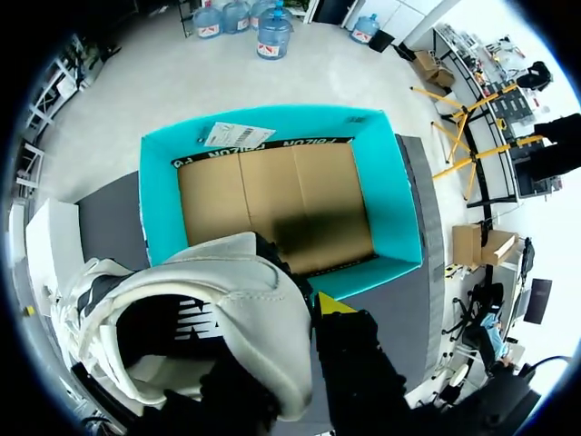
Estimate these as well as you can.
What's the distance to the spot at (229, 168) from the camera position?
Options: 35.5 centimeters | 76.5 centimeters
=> 35.5 centimeters
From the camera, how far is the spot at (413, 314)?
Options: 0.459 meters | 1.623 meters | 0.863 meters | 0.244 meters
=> 0.459 meters
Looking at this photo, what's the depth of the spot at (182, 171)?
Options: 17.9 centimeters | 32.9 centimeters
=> 32.9 centimeters
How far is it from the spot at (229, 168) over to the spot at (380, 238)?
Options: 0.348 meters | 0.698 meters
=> 0.348 meters
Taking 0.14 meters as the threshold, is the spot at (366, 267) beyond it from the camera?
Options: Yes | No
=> Yes
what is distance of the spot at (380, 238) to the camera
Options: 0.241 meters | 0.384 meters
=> 0.384 meters
